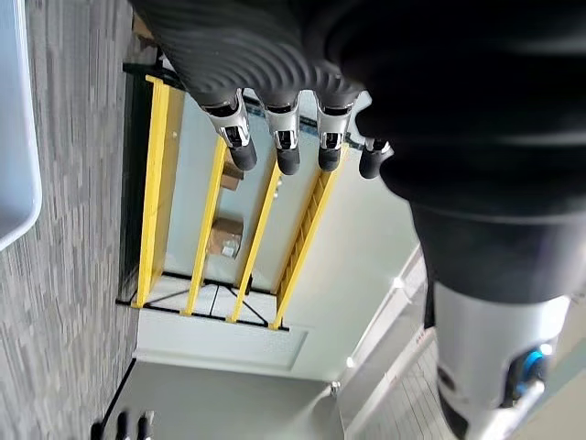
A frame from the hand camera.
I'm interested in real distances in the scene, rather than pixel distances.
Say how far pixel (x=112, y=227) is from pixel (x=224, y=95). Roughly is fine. 75 inches
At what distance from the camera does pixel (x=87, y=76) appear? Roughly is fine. 46 inches
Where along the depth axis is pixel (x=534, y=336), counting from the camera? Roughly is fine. 3 inches
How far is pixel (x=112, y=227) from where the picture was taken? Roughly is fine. 66 inches
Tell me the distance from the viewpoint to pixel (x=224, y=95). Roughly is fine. 4 inches
